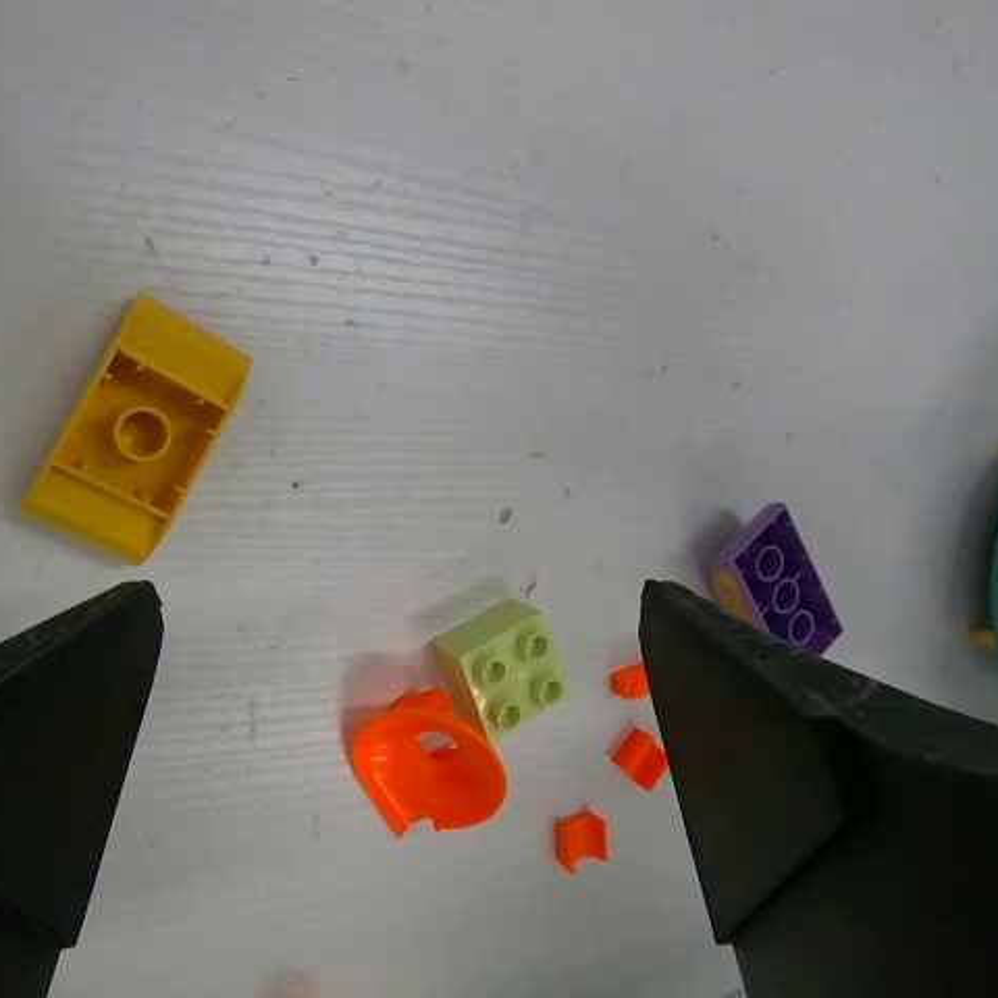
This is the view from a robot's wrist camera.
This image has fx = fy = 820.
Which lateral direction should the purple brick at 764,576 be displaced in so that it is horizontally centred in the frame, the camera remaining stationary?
left
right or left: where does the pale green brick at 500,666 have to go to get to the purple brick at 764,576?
right
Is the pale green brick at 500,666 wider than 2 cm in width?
yep
